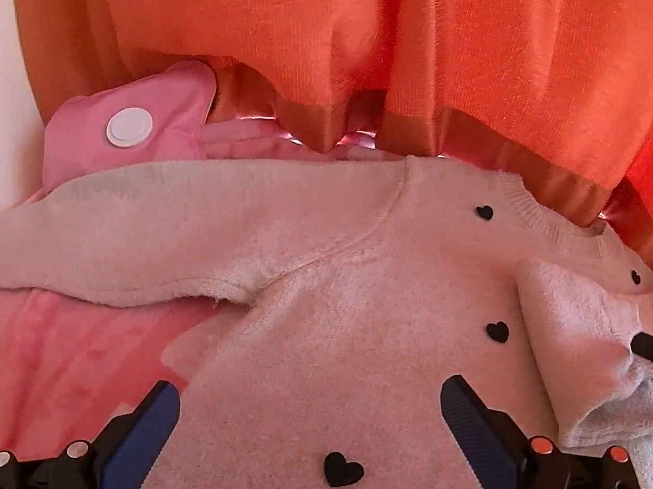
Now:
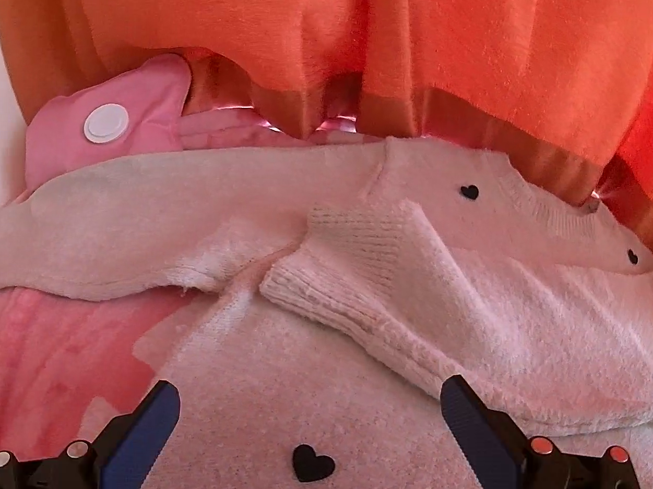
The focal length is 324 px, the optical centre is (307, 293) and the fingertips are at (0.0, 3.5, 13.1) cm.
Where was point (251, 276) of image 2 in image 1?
[282, 289]
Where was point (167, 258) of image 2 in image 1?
[195, 267]
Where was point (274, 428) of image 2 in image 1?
[306, 436]
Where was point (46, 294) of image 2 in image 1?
[66, 297]
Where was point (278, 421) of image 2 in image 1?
[309, 429]
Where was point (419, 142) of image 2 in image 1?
[437, 161]
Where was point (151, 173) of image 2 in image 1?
[173, 180]
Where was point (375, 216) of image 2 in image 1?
[394, 233]
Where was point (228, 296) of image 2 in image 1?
[260, 309]
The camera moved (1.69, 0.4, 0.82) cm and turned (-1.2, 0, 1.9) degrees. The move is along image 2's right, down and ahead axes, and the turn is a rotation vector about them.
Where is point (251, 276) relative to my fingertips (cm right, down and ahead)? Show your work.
Same point in image 1: (282, 289)
Lens distortion: small
Without the rotation = (282, 289) rotated by (1.2, 0, -1.9) degrees = (282, 283)
Shift in x = 282 - 251 = 31 px
Pixels from centre = 282 - 307 = -25 px
Depth = (focal length · move right - pixels from centre · move ahead) / shift = (324 · 1.69 - (-25) · 0.82) / 31 = (547.56 - (-20.5)) / 31 = 568.06 / 31 = 18.3 cm
Right of the camera = (x - centre x) · depth / focal length = (251 - 307) · 18.3 / 324 = -3.2 cm
Down from the camera = (y - centre y) · depth / focal length = (276 - 293) · 18.3 / 324 = -1.0 cm
From the fingertips = (right, down, depth) - fingertips = (-3.2, -1.0, 18.3) - (0.0, 3.5, 13.1) = (-3.2, -4.5, 5.2) cm
Would closing now pinch that exact spot? no
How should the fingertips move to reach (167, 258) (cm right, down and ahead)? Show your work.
Same point in image 1: (195, 267)
Lens distortion: too large to triangulate
Depth ≈ 19.7 cm
Right of the camera ≈ -9.1 cm
Down from the camera ≈ -2.3 cm
From the fingertips = (right, down, depth) - fingertips = (-9.1, -2.3, 19.7) - (0.0, 3.5, 13.1) = (-9.1, -5.8, 6.6) cm
Would closing now pinch that exact spot? no
